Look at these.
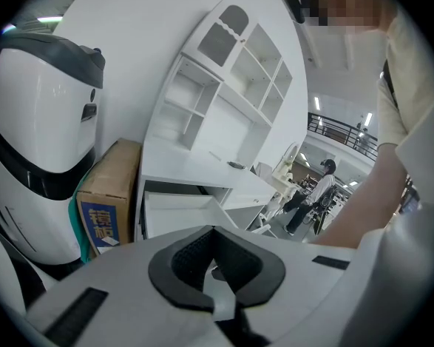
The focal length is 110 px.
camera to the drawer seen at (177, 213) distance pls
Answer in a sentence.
Its depth is about 48.6 cm.
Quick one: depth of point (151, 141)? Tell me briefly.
Roughly 56.5 cm from the viewpoint.
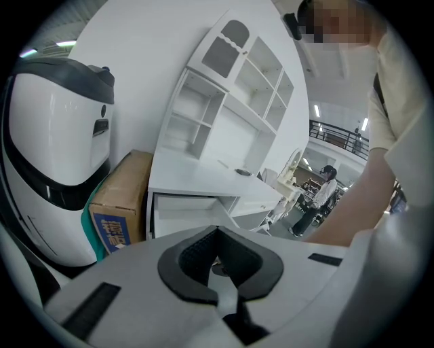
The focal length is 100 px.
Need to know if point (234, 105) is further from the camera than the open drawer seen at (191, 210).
Yes
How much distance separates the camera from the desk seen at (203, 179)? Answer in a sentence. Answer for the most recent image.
The desk seen at (203, 179) sits about 46.2 cm away.
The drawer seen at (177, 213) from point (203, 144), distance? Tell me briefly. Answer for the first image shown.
Best guess: 70.6 cm.
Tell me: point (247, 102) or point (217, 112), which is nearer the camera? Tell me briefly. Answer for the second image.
Point (217, 112), it seems.
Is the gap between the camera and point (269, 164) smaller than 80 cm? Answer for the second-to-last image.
No
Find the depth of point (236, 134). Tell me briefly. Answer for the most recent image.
Approximately 103.3 cm.
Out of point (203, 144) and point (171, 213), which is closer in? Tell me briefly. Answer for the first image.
Point (171, 213), I think.
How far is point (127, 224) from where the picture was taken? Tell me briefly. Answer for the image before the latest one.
Close to 29.9 cm.
